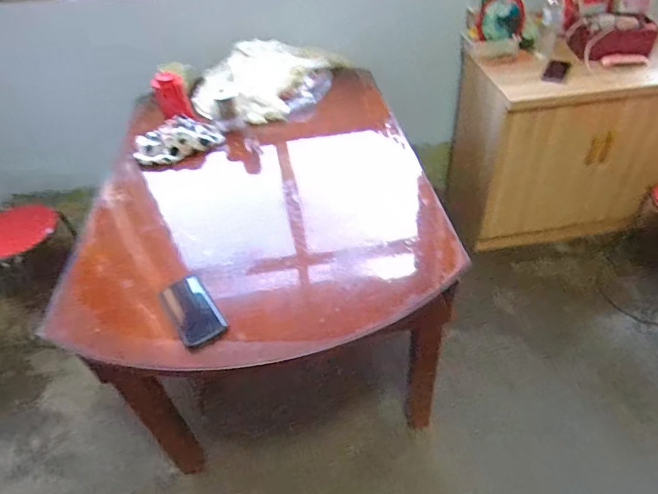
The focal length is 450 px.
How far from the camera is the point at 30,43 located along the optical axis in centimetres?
200.1

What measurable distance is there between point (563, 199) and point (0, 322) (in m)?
2.267

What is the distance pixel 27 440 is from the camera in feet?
4.724

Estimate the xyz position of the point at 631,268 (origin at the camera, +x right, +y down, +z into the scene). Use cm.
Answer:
(115.3, 8.1, 164.6)

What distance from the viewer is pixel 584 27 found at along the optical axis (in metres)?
1.447

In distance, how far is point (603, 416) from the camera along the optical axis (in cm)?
136.8

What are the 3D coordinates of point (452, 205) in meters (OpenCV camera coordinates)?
(0.565, -0.187, 2.027)

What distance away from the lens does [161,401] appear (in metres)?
1.133

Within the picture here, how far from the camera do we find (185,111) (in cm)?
134.7

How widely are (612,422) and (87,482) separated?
161.2cm

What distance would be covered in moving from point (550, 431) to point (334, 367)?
0.719m

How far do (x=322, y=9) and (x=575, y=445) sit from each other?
1848 millimetres

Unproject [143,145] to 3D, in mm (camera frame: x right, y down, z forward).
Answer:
(-511, -280, 1281)

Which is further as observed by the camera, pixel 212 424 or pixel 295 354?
pixel 212 424

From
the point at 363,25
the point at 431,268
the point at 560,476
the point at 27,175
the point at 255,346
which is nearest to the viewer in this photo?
the point at 255,346

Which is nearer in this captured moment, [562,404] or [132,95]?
[562,404]

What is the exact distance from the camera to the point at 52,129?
7.051 ft

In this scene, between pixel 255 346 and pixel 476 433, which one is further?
pixel 476 433

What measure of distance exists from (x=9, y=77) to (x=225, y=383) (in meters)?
1.625

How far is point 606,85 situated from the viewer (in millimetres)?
1490

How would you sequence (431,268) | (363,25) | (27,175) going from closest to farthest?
(431,268) < (363,25) < (27,175)

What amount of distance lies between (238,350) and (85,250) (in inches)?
19.21

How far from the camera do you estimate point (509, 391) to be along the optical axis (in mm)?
1451
